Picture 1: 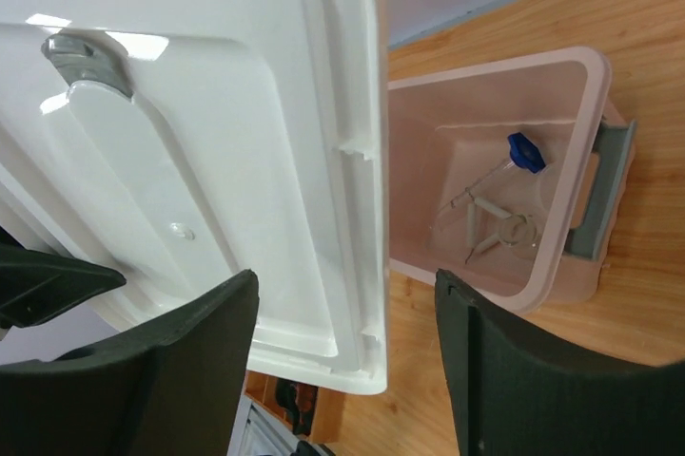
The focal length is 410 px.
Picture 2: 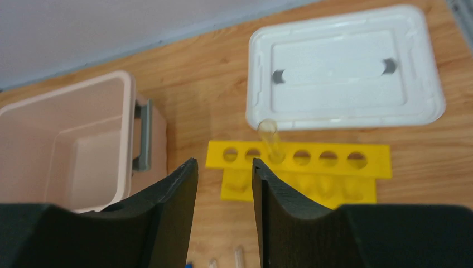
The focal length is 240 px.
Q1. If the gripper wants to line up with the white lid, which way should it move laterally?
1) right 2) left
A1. 1

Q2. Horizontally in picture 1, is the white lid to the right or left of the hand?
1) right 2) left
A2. 2

